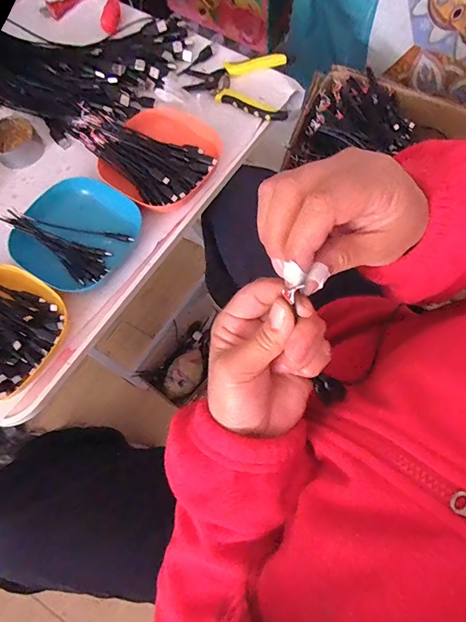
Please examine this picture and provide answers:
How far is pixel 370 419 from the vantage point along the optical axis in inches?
8.95

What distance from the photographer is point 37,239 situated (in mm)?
458

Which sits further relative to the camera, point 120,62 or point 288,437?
point 120,62

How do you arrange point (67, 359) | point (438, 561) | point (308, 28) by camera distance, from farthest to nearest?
point (308, 28), point (67, 359), point (438, 561)

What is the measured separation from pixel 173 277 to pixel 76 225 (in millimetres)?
516

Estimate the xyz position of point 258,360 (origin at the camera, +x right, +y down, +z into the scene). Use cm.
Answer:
(1.6, 3.1, 22.7)

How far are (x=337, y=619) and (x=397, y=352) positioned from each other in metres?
0.188

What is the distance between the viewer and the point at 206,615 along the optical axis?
238 mm

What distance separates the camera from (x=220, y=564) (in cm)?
24.1

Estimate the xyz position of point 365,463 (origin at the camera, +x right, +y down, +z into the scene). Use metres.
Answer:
(0.077, 0.088, 0.209)

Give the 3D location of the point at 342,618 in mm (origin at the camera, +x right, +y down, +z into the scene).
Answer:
(50, 141, 163)

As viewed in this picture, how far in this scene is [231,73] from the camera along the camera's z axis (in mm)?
556

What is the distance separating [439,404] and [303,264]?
0.367 feet

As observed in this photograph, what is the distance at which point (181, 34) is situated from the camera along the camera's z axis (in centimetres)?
58.1

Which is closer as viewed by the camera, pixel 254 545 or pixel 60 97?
pixel 254 545

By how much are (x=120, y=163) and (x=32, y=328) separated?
0.225m

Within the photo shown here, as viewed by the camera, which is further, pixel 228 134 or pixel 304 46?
pixel 304 46

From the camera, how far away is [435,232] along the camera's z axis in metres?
0.246

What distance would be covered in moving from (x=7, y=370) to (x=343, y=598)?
371 millimetres

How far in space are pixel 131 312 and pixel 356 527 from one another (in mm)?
850

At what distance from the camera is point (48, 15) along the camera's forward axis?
0.628 metres

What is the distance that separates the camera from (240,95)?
0.534 m

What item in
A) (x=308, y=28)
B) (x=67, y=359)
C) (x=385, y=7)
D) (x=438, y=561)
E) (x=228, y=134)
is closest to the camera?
(x=438, y=561)
